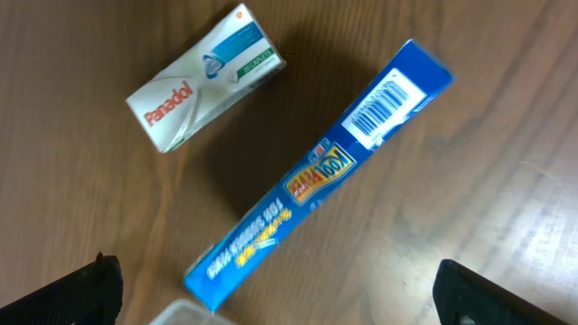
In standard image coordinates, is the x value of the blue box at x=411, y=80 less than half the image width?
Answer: no
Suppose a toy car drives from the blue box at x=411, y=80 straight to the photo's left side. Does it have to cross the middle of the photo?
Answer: yes
